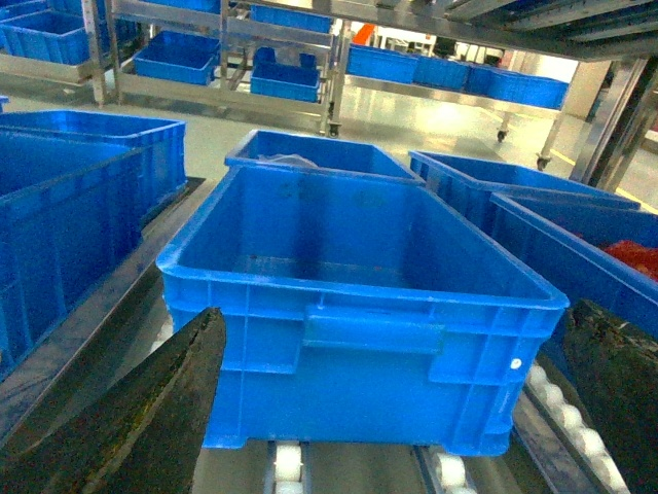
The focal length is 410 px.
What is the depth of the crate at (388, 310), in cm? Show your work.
Actual size ≈ 29.8 cm
Edges: (167, 304), (559, 316)
Apparent size = √((559 - 167)² + (316 - 304)²) = 392 px
Distance = focal length × actual size / apparent size = 410 × 29.8 / 392 = 31.2 cm
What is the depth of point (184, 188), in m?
1.031
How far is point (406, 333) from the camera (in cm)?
29.7
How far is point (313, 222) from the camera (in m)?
0.702
